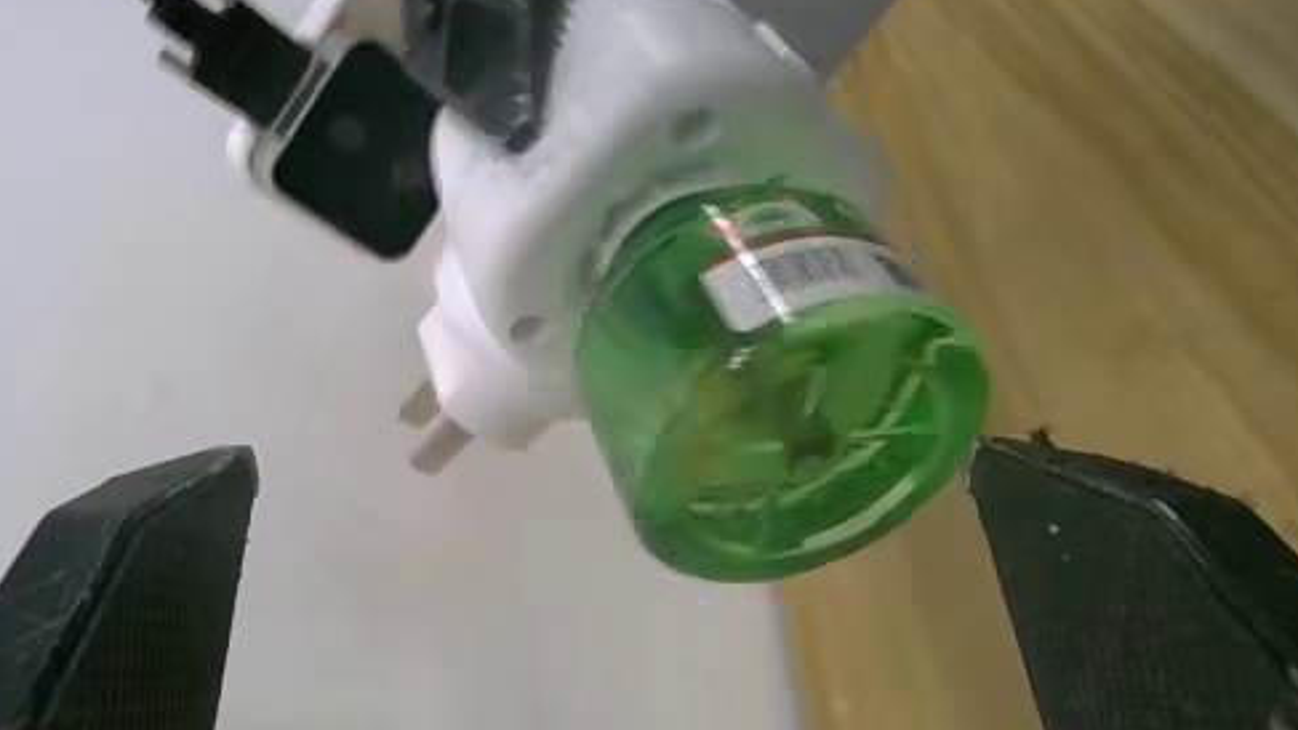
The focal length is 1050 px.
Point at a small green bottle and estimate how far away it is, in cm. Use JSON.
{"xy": [779, 384], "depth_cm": 10.7}
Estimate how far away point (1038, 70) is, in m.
0.48
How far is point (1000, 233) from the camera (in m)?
0.45
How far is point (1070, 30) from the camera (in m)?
0.47
